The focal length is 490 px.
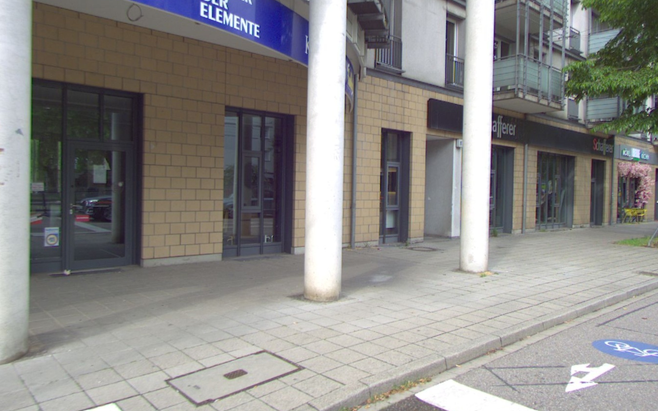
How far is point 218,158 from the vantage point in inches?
437

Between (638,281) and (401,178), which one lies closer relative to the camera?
(638,281)

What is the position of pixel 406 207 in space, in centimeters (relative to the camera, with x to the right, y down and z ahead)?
(213, 5, 1361)

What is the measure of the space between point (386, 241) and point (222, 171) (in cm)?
481

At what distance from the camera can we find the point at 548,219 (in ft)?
72.3

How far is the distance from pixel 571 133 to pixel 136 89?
17750 mm

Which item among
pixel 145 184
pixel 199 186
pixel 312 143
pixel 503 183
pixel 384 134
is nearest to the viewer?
pixel 312 143

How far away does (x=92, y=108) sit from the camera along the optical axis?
33.4 feet

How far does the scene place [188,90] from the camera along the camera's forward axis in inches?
350

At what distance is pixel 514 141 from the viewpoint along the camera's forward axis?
56.5 feet

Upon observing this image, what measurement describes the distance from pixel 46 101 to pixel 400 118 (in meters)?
8.32

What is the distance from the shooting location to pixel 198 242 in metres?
9.18

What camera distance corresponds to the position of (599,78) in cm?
1513

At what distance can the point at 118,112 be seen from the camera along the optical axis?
10785mm

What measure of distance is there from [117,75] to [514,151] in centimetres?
1393

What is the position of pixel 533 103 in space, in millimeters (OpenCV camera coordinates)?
(6572, -3183, 15997)

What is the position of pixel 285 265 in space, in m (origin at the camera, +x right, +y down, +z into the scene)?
(-0.81, 1.06, 9.00)

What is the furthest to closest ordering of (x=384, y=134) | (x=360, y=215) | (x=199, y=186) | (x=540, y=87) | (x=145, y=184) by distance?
1. (x=540, y=87)
2. (x=384, y=134)
3. (x=360, y=215)
4. (x=199, y=186)
5. (x=145, y=184)

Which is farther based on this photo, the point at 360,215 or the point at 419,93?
the point at 419,93

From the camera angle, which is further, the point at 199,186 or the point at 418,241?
the point at 418,241

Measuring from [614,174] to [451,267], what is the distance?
1839 centimetres

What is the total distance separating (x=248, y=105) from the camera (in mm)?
9780

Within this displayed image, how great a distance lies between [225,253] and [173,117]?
288 cm
